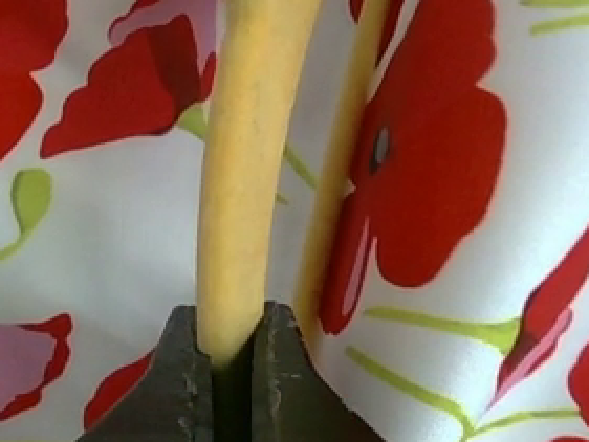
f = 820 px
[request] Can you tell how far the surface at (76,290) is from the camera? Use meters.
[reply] 0.179
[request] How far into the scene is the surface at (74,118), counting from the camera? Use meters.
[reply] 0.184
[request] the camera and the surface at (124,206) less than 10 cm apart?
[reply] no
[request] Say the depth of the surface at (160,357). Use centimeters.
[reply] 11.4
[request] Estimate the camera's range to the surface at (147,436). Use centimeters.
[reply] 8.7
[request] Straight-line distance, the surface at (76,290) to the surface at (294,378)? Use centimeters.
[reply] 8.7
